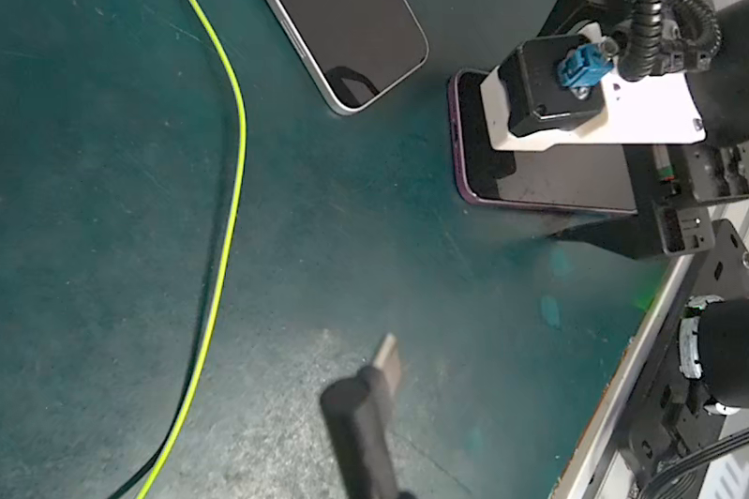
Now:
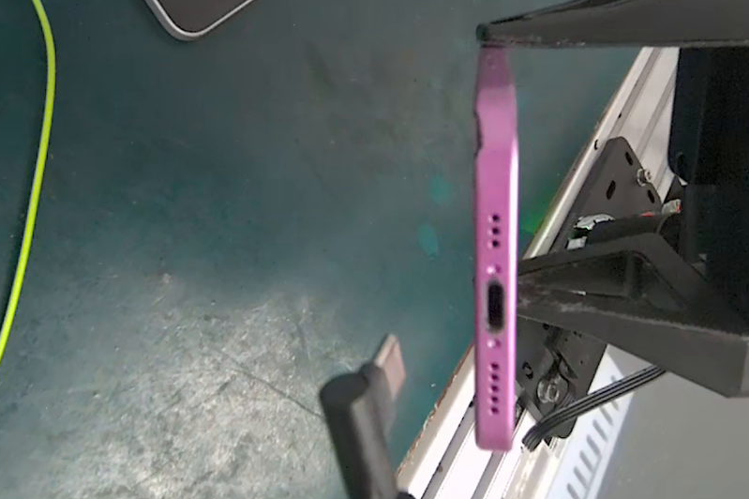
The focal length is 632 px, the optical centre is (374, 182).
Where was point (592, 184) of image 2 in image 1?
[700, 264]
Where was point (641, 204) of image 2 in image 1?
[748, 286]
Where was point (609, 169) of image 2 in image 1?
[716, 251]
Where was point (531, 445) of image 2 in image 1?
out of view
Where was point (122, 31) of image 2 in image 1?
[295, 105]
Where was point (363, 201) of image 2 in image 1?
[492, 269]
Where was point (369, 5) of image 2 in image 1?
hidden
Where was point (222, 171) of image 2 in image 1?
[373, 235]
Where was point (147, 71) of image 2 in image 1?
[314, 142]
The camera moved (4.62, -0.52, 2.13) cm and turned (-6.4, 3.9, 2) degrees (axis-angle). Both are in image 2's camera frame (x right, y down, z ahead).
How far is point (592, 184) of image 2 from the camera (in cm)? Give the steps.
Same point in image 1: (700, 264)
Lens distortion: small
Corrected for the turn = (700, 264) rotated by (6.4, -3.9, -2) degrees = (647, 181)
Parallax in x = 647 - 592 = 55 px
Pixels from centre = 647 - 374 = 273 px
Depth = (focal length × move right - pixels from centre × move ahead) / parallax = (632 × 4.62 - 273 × 2.13) / 55 = (2919.84 - 581.49) / 55 = 2338.35 / 55 = 42.5 cm
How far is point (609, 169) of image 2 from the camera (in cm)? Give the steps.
Same point in image 1: (716, 251)
Lens distortion: small
Corrected for the turn = (716, 251) rotated by (6.4, -3.9, -2) degrees = (662, 168)
Parallax in x = 662 - 609 = 53 px
Pixels from centre = 662 - 374 = 288 px
Depth = (focal length × move right - pixels from centre × move ahead) / parallax = (632 × 4.62 - 288 × 2.13) / 53 = (2919.84 - 613.44) / 53 = 2306.4 / 53 = 43.5 cm
